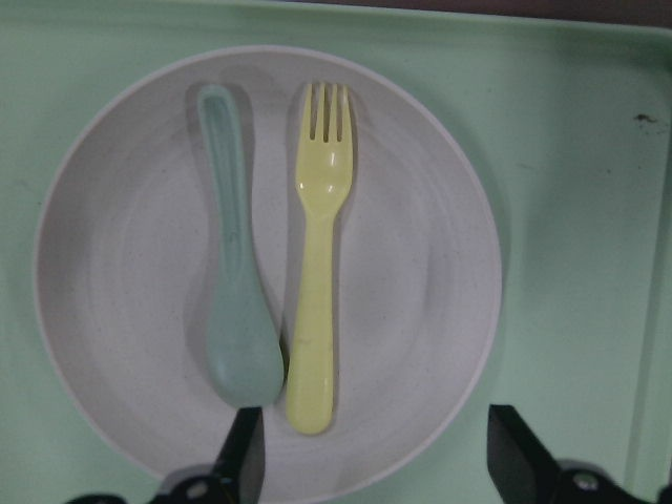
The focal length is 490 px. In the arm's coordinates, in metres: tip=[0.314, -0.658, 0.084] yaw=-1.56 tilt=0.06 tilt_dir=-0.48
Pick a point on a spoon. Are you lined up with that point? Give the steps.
Spoon: at (244, 352)
Going straight down, the gripper lands at: (360, 364)
Gap right in the image ≈ -0.055 m
Gap up in the image ≈ 0.010 m
Image right, in the arm's axes = (cos(yaw), sin(yaw)) = (cos(-1.56), sin(-1.56)) = (0.011, -1.000)
Image up, in the arm's axes = (-sin(yaw), cos(yaw)) = (1.000, 0.011)
Move = gap right · image right + gap up · image up = -0.055 · (0.011, -1.000) + 0.010 · (1.000, 0.011) = (0.009, 0.055) m
Goal = tip + move = (0.314, -0.658) + (0.009, 0.055) = (0.323, -0.603) m
Distance to move = √(0.009² + 0.055²) = 0.056 m
Lined up (within 0.02 m)? 0.056 ≥ 0.02, so no
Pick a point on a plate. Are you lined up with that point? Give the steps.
Plate: at (127, 246)
Going straight down, the gripper lands at: (360, 364)
Gap right in the image ≈ -0.106 m
Gap up in the image ≈ 0.060 m
Image right, in the arm's axes = (cos(yaw), sin(yaw)) = (cos(-1.56), sin(-1.56)) = (0.011, -1.000)
Image up, in the arm's axes = (-sin(yaw), cos(yaw)) = (1.000, 0.011)
Move = gap right · image right + gap up · image up = -0.106 · (0.011, -1.000) + 0.060 · (1.000, 0.011) = (0.059, 0.107) m
Goal = tip + move = (0.314, -0.658) + (0.059, 0.107) = (0.373, -0.551) m
Distance to move = √(0.059² + 0.107²) = 0.122 m
Lined up (within 0.02 m)? 0.122 ≥ 0.02, so no
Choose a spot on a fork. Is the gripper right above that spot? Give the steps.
Fork: at (326, 141)
Going straight down, the gripper lands at: (360, 364)
Gap right in the image ≈ -0.014 m
Gap up in the image ≈ 0.105 m
Image right, in the arm's axes = (cos(yaw), sin(yaw)) = (cos(-1.56), sin(-1.56)) = (0.011, -1.000)
Image up, in the arm's axes = (-sin(yaw), cos(yaw)) = (1.000, 0.011)
Move = gap right · image right + gap up · image up = -0.014 · (0.011, -1.000) + 0.105 · (1.000, 0.011) = (0.105, 0.015) m
Goal = tip + move = (0.314, -0.658) + (0.105, 0.015) = (0.419, -0.643) m
Distance to move = √(0.105² + 0.015²) = 0.106 m
Lined up (within 0.02 m)? 0.106 ≥ 0.02, so no
